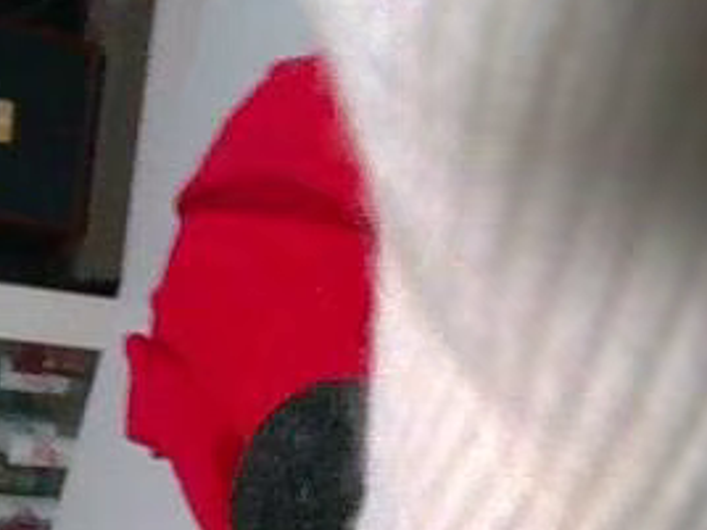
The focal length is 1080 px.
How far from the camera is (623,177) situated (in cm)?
5.6

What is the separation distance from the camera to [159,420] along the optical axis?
529 millimetres

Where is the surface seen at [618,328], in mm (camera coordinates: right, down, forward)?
(14, 3, 57)

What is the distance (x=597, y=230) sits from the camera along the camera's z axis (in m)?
0.06

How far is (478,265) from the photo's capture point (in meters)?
0.06

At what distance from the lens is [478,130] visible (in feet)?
0.19

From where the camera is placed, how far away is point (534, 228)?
0.06m

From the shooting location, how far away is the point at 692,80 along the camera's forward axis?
5.7 cm

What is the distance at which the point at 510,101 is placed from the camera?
57 mm

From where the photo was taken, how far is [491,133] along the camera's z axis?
0.06 metres

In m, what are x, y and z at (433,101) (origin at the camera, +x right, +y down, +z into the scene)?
(0.004, -0.008, 0.058)

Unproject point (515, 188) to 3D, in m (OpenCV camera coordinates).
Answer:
(0.008, -0.004, 0.057)
